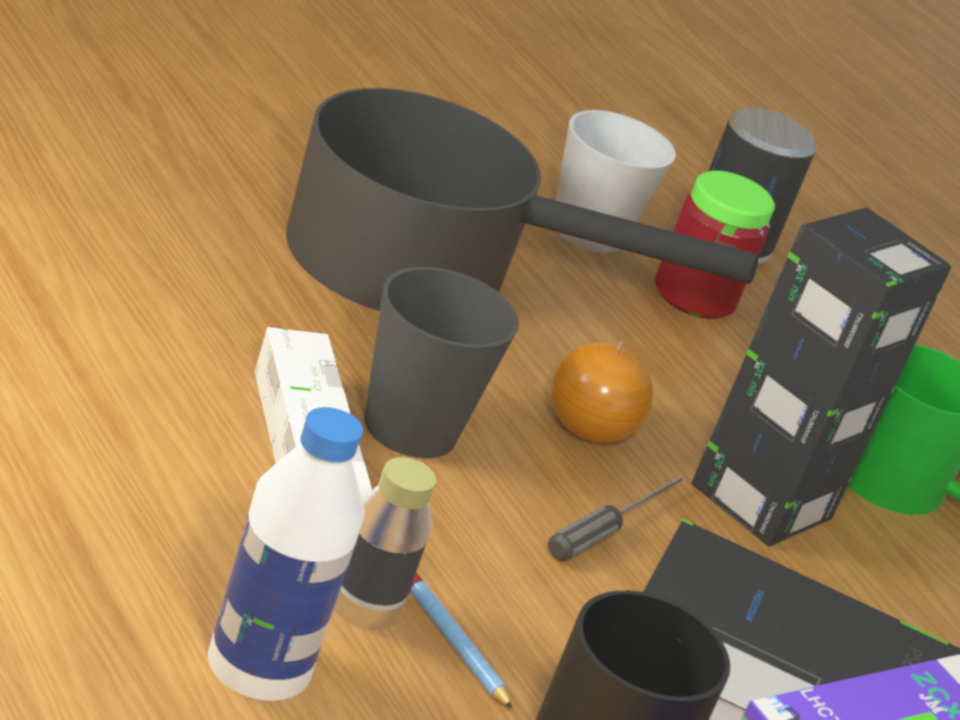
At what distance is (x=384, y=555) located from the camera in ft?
3.940

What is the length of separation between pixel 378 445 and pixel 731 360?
344 millimetres

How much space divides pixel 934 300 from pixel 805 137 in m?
0.373

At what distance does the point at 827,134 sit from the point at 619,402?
26.89 inches

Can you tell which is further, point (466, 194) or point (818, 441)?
point (466, 194)

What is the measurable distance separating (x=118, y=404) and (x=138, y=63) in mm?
477

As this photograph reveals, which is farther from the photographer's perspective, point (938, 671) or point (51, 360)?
point (51, 360)

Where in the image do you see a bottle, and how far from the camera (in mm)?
[291,562], 1106 mm

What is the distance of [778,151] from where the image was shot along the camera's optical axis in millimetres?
1684

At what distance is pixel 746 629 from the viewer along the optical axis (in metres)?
1.290

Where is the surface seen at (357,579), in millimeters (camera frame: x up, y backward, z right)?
(-124, -1215, -69)

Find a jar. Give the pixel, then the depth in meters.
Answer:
(722, 221), 1.603 meters

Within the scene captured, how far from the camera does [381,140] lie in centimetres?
162.5

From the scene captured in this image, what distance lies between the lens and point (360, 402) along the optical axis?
1.420m

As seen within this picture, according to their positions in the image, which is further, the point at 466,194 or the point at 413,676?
the point at 466,194

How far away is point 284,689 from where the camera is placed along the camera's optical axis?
115.6 centimetres

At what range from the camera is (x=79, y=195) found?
153.5 centimetres

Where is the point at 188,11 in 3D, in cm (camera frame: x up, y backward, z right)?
(29.9, -183.9, -25.0)

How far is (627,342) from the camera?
1587mm
